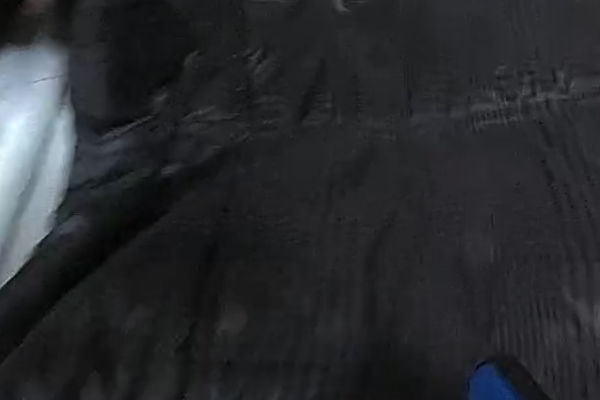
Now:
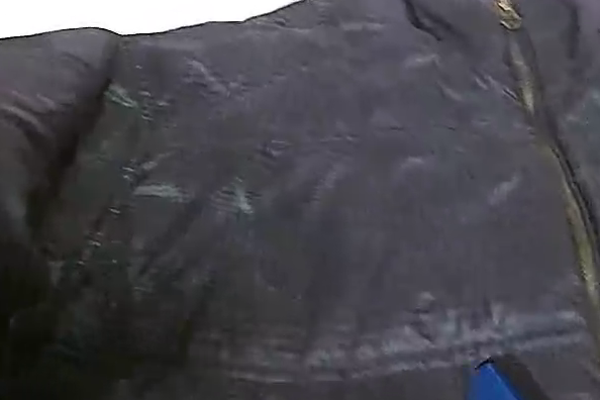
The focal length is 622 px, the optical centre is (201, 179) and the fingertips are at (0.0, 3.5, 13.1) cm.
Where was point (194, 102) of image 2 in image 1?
out of view
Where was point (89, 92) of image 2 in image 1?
out of view
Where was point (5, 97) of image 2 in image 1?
out of view
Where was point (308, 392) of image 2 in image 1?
[415, 142]
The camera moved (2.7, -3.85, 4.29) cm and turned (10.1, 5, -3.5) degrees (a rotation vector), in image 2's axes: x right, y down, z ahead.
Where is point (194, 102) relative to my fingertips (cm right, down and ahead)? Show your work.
Match in image 1: out of view, so can't triangulate
Depth by eye ~ 29.7 cm
Right of the camera = (x - centre x) * depth / focal length = (194 - 201) * 29.7 / 622 = -0.3 cm
Down from the camera = (y - centre y) * depth / focal length = (102 - 179) * 29.7 / 622 = -3.7 cm
Offset = (right, down, depth) - fingertips = (-0.3, -3.7, 29.7) - (0.0, 3.5, 13.1) = (-0.3, -7.2, 16.6) cm
If I closed now, would that point be between the fingertips? no
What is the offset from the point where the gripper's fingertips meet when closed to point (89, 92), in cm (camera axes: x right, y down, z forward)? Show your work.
Match in image 1: out of view, so can't triangulate
Depth by eye ~ 26.3 cm
Right of the camera ~ -4.9 cm
Down from the camera ~ -3.8 cm
Offset = (right, down, depth) - fingertips = (-4.9, -3.8, 26.3) - (0.0, 3.5, 13.1) = (-4.9, -7.3, 13.2) cm
If I closed now, would that point be between the fingertips? no
